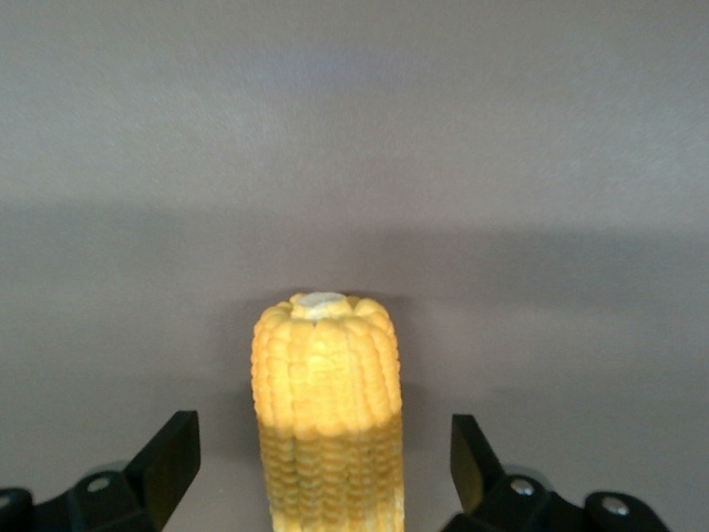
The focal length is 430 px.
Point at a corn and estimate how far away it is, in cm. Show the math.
Pixel: (326, 387)
Edges: (255, 414), (401, 411)
Span in the image = sqrt((401 - 255)**2 + (414 - 411)**2) = 146 px
Physical span ~ 4.8 cm
Distance from the camera = focal length * physical span / span in the image = 430 * 4.8 / 146 = 14.1 cm
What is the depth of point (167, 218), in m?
0.166
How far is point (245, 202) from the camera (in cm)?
16.4
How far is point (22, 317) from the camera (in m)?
0.175
